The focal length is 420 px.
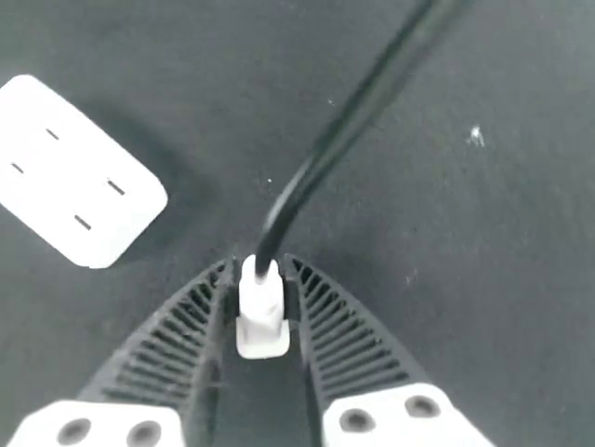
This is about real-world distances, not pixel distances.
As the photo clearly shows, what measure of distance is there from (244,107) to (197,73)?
0.78 inches

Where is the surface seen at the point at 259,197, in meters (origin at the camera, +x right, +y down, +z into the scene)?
(-0.017, -0.009, 0.149)

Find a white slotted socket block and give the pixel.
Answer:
[78, 172]

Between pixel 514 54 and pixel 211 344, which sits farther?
pixel 514 54

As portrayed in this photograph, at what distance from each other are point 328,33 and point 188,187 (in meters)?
0.075

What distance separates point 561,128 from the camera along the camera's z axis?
0.527 feet

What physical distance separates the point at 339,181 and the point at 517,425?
0.109 metres

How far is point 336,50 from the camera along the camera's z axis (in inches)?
6.01

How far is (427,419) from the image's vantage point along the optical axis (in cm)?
7.6

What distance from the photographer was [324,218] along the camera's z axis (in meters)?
0.143

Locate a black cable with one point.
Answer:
[353, 121]

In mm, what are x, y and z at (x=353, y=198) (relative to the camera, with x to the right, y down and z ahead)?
(16, -9, 144)

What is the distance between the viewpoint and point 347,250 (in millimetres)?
144

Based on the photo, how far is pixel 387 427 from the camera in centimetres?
7.5

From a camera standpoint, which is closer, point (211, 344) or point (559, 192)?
point (211, 344)

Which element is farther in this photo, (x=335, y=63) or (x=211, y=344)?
(x=335, y=63)

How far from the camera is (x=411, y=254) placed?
0.482 feet

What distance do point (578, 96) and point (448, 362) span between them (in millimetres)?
114

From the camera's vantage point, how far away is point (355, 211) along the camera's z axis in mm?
144
